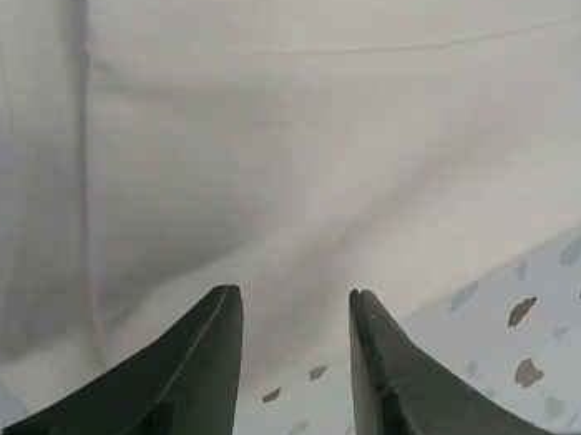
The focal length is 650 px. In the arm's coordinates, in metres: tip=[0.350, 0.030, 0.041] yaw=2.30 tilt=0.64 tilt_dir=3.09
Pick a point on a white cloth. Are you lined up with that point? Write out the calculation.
White cloth: pixel (375, 75)
Where the gripper would land if lowered straight down: (242, 241)
Offset right in the picture ≈ 0.041 m
Offset up in the picture ≈ 0.041 m
Picture right, in the arm's axes = (cos(yaw), sin(yaw)) = (cos(2.30), sin(2.30)) = (-0.666, 0.746)
Picture up, in the arm's axes = (-sin(yaw), cos(yaw)) = (-0.746, -0.666)
Move = offset right · picture right + offset up · picture up = 0.041 · (-0.666, 0.746) + 0.041 · (-0.746, -0.666) = (-0.058, 0.003) m
Goal = tip + move = (0.350, 0.030) + (-0.058, 0.003) = (0.292, 0.033) m
Length of the move = √((-0.058)² + 0.003²) = 0.058 m
Lined up (within 0.02 m)? 0.058 ≥ 0.02, so no
